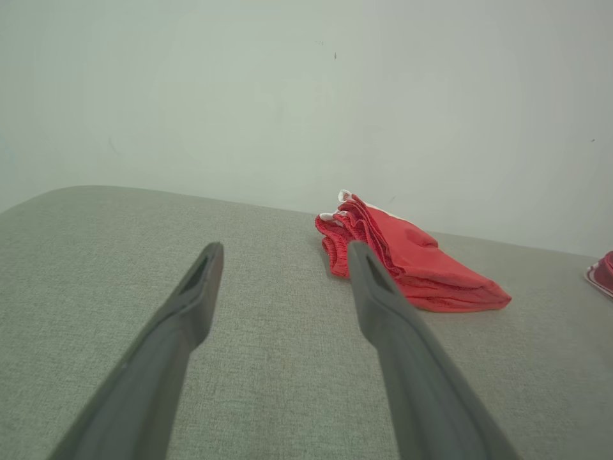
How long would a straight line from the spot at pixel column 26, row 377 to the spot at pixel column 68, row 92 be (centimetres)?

~56.9 centimeters

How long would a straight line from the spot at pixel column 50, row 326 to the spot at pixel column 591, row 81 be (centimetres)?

~93.0 centimeters

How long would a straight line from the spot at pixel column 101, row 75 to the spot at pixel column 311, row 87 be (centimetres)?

~38.5 centimeters

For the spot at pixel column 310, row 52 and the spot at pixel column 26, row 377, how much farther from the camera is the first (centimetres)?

~38.1 centimeters

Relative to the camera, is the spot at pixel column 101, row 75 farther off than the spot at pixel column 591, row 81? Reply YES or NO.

NO

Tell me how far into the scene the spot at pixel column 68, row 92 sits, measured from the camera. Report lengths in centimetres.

~53.9 centimeters

